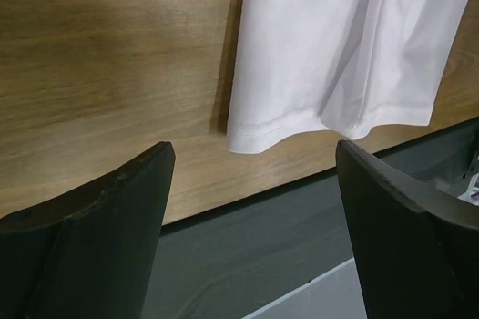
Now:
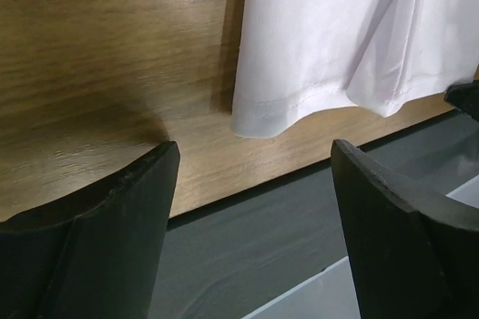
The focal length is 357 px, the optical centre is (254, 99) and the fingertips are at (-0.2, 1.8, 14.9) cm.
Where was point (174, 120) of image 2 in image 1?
[179, 138]
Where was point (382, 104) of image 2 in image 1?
[347, 127]
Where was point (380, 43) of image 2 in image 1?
[347, 78]
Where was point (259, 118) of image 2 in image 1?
[248, 137]
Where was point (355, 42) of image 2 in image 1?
[327, 77]
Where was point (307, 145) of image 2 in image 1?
[291, 163]
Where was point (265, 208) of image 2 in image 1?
[255, 217]
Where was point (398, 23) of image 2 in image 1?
[361, 61]
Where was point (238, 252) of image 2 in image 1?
[231, 257]
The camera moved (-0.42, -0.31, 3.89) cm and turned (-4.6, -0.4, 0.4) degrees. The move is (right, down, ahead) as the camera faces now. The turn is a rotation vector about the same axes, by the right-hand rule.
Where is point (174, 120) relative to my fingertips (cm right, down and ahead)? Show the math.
Same point in image 1: (179, 138)
Lens distortion: small
Corrected for the turn = (179, 138) rotated by (4.6, 0.4, -0.4) degrees = (182, 110)
Shift in y = 110 - 120 = -10 px
Pixels from centre = 110 - 99 = 11 px
Depth = (focal length * move down - pixels from centre * move ahead) / shift = (357 * (-0.31) - 11 * 3.89) / (-10) = (-110.67 - 42.79) / (-10) = -153.46 / (-10) = 15.3 cm
Right of the camera = (x - centre x) * depth / focal length = (174 - 254) * 15.3 / 357 = -3.4 cm
Down from the camera = (y - centre y) * depth / focal length = (120 - 99) * 15.3 / 357 = 0.9 cm
From the fingertips = (right, down, depth) - fingertips = (-3.4, 0.9, 15.3) - (-0.2, 1.8, 14.9) = (-3.2, -0.9, 0.4) cm
If I closed now, would that point be between the fingertips? maybe
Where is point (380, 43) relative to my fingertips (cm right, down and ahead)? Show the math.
Same point in image 1: (347, 78)
Lens distortion: small
Corrected for the turn = (347, 78) rotated by (4.6, 0.4, -0.4) degrees = (350, 48)
Shift in x = 350 - 380 = -30 px
Pixels from centre = 350 - 254 = 96 px
Depth = (focal length * move right - pixels from centre * move ahead) / shift = (357 * (-0.42) - 96 * 3.89) / (-30) = (-149.94 - 373.44) / (-30) = -523.38 / (-30) = 17.4 cm
Right of the camera = (x - centre x) * depth / focal length = (380 - 254) * 17.4 / 357 = 6.1 cm
Down from the camera = (y - centre y) * depth / focal length = (43 - 99) * 17.4 / 357 = -2.7 cm
From the fingertips = (right, down, depth) - fingertips = (6.1, -2.7, 17.4) - (-0.2, 1.8, 14.9) = (6.3, -4.5, 2.5) cm
If I closed now, would that point be between the fingertips? no
